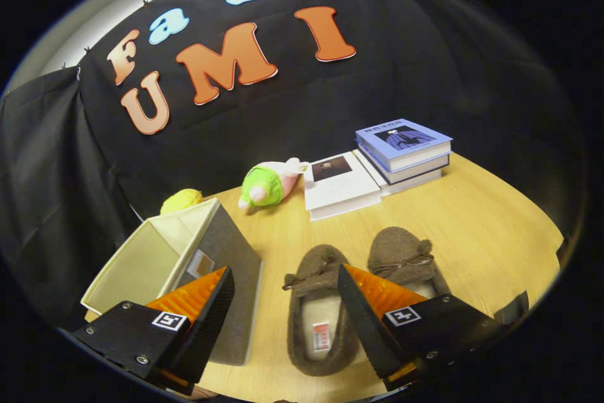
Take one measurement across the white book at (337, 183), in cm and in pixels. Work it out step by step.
Real size ≈ 16.0 cm
Edges: (304, 193), (370, 175)
Size in the image = sqrt((370 - 304)^2 + (193 - 175)^2) = 68 px
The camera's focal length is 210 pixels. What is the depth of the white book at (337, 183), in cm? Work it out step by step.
Distance from the camera = focal length * real size / size in the image = 210 * 16.0 / 68 = 49.4 cm
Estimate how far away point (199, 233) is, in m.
0.226
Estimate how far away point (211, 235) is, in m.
0.248
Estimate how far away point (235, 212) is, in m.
0.576
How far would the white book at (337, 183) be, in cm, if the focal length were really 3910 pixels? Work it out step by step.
Distance from the camera = focal length * real size / size in the image = 3910 * 16.0 / 68 = 920.0 cm
